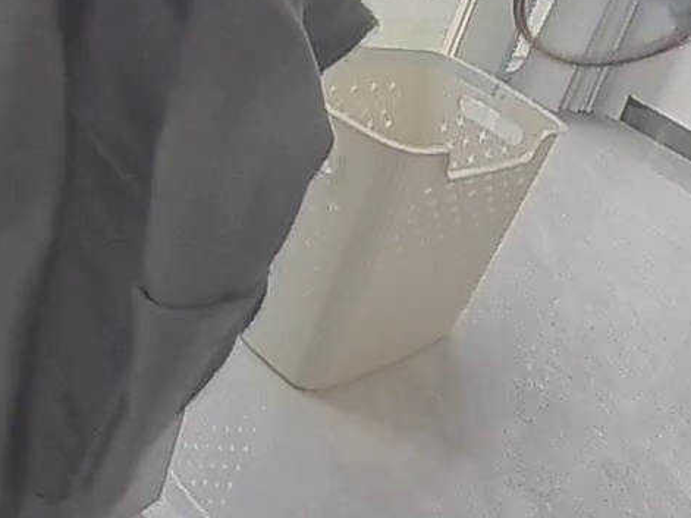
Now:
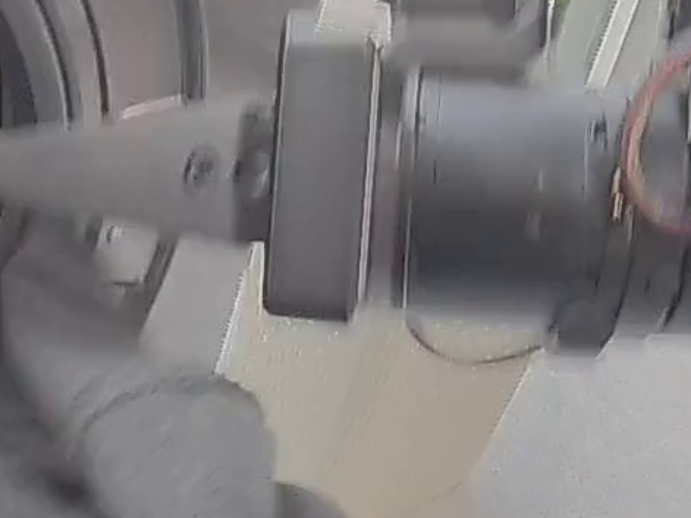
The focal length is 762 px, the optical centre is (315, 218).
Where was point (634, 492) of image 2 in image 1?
[603, 347]
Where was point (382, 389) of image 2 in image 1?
[378, 247]
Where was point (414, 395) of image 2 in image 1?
[405, 255]
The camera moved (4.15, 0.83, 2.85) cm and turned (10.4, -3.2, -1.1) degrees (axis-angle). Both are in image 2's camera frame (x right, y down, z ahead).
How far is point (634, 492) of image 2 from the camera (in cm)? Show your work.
Same point in image 1: (603, 347)
Lens distortion: too large to triangulate
Estimated depth ~ 111.2 cm
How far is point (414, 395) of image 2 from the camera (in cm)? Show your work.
Same point in image 1: (405, 255)
Lens distortion: small
Corrected for the turn = (405, 255) rotated by (-10.4, 3.2, 1.1) degrees = (449, 400)
Disparity in x = 449 - 414 = 35 px
Pixels from centre = 449 - 315 = 134 px
Depth = (focal length * move right - pixels from centre * move ahead) / disparity = (762 * 4.15 - 134 * 2.85) / 35 = (3162.3 - 381.9) / 35 = 2780.4 / 35 = 79.4 cm
